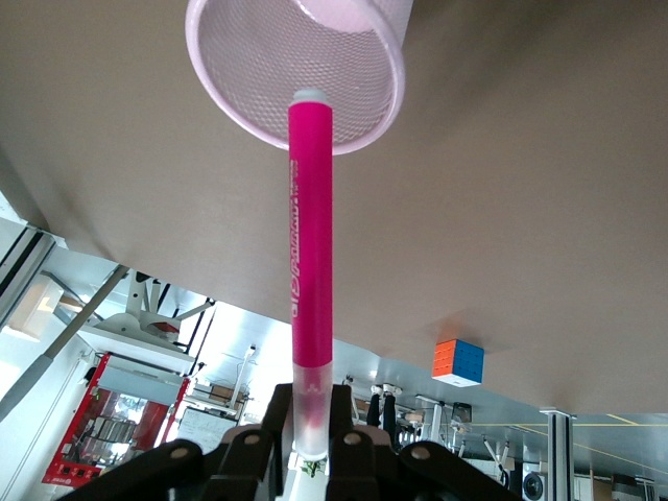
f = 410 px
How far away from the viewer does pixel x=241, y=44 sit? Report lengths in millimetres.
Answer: 185 mm
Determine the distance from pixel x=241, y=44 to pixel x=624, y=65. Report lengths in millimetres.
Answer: 206 mm
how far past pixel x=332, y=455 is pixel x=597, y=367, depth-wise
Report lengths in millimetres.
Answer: 519 mm
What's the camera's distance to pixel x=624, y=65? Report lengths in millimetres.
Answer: 221 mm
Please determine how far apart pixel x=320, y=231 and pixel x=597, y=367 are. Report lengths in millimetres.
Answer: 671 mm
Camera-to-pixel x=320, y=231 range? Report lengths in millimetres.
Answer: 134 mm
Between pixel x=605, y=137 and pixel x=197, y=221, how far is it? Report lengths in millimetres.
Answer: 424 mm
